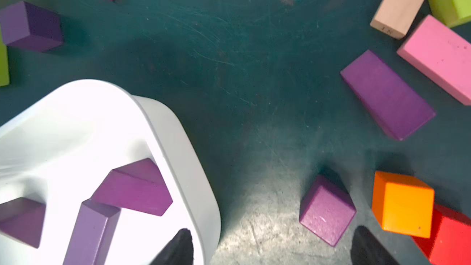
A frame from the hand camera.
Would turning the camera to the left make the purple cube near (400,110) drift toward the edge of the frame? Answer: yes
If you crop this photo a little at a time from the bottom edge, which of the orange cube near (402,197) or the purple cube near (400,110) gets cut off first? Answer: the orange cube
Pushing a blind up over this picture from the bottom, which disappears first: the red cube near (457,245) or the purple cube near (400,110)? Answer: the red cube
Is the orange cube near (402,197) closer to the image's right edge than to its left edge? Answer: yes
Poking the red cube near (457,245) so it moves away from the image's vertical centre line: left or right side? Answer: left
